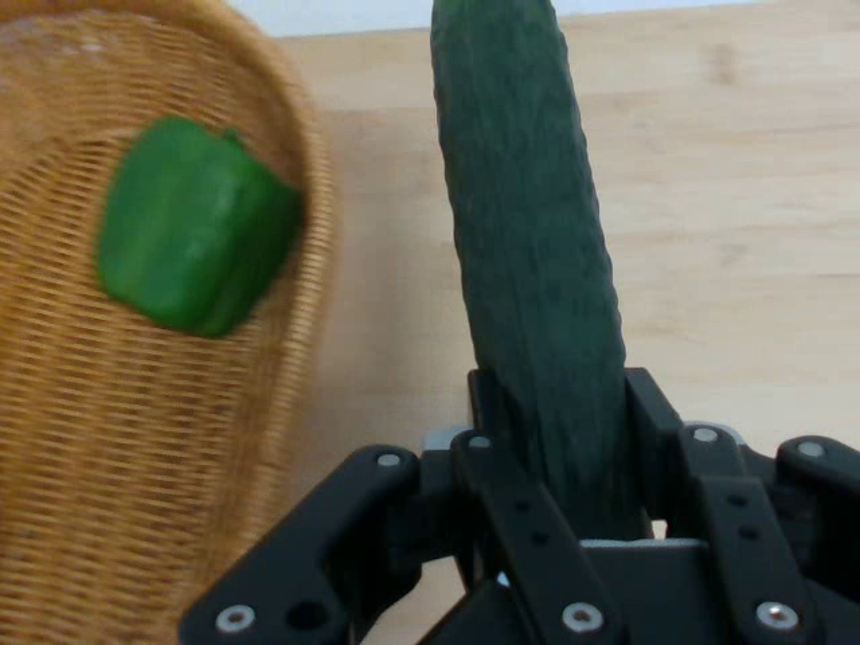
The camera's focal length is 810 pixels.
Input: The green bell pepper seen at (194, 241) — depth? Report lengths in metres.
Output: 0.312
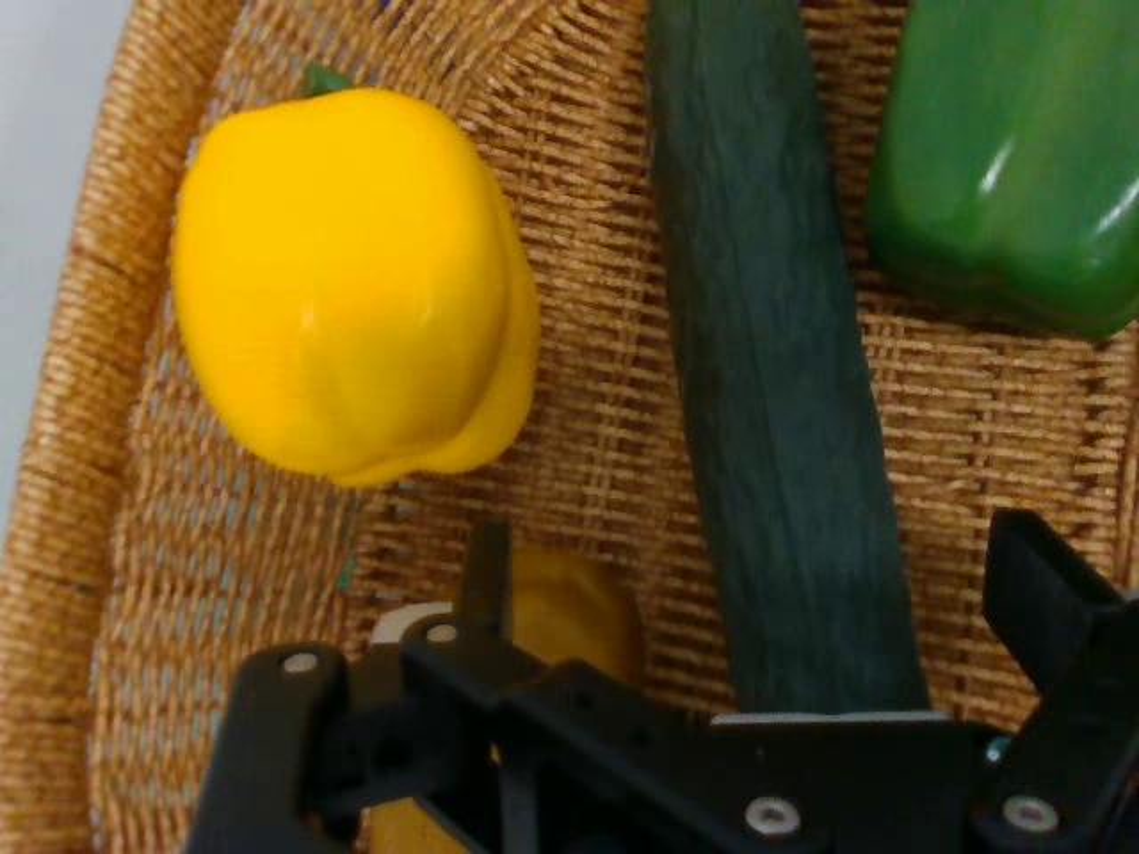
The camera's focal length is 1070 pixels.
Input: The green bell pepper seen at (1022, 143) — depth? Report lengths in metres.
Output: 0.188
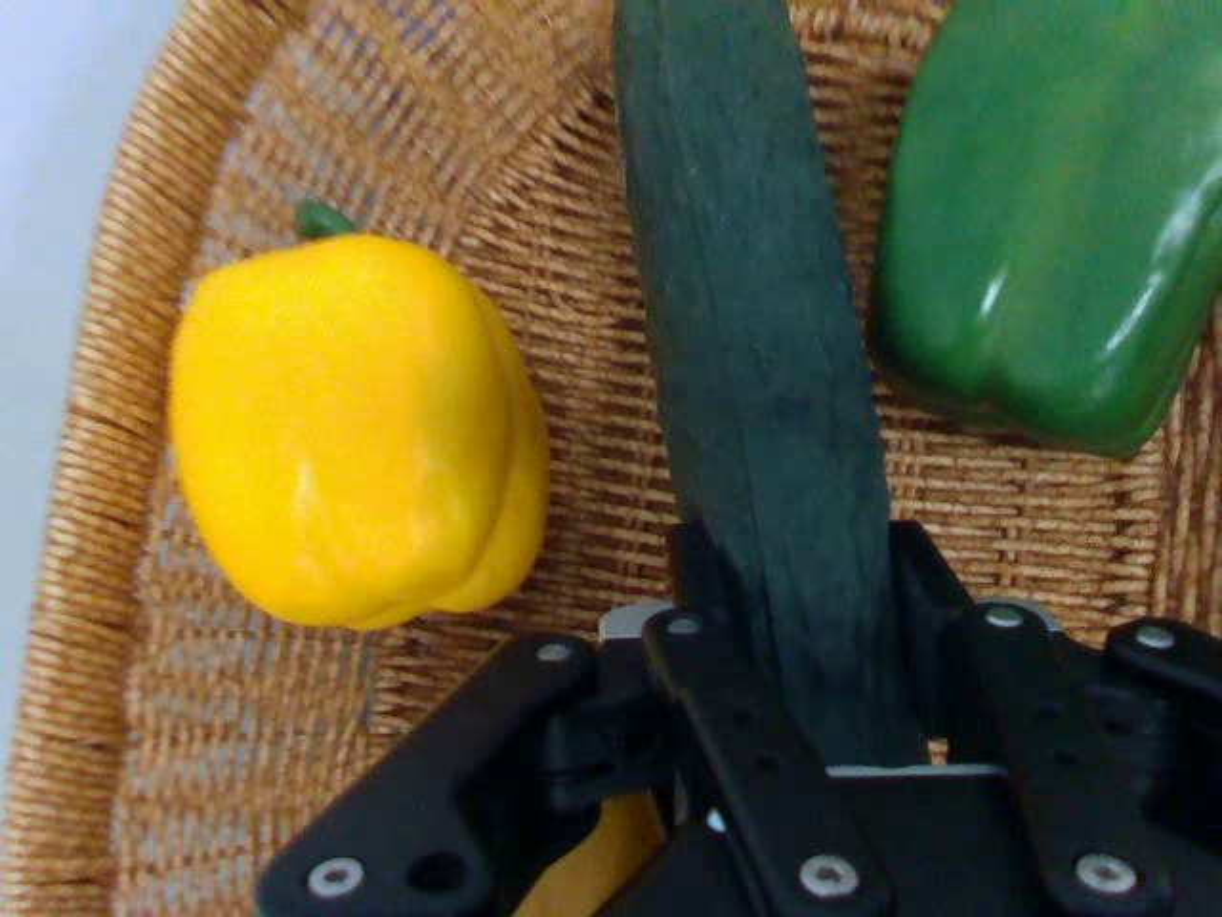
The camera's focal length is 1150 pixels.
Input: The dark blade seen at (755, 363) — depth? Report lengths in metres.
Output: 0.176
